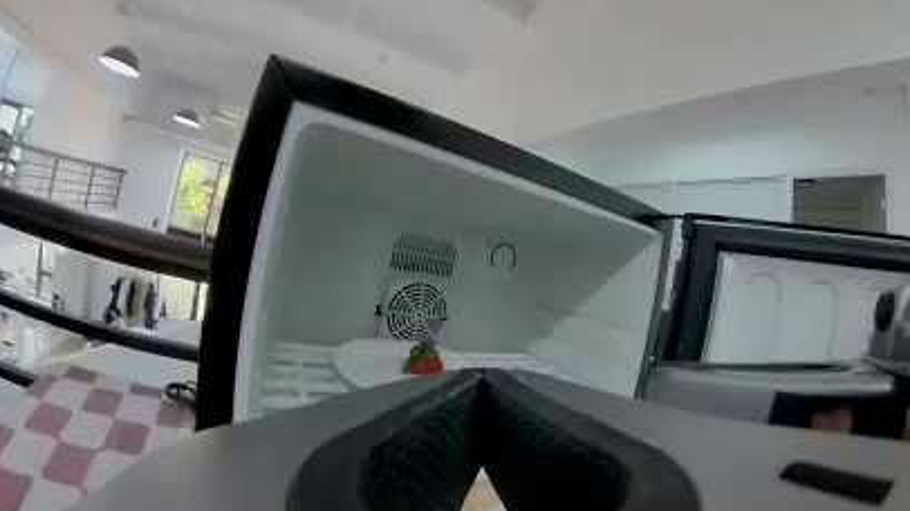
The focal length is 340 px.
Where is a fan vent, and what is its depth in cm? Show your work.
Pixel: (415, 314)
Edge pixels: (384, 312), (444, 312)
Apparent size = 444 − 384 = 60 px
Actual size ≈ 7.7 cm
Distance = focal length × actual size / apparent size = 340 × 7.7 / 60 = 43.6 cm
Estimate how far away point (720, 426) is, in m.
0.06
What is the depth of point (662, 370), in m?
0.14
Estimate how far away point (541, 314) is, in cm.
46.5
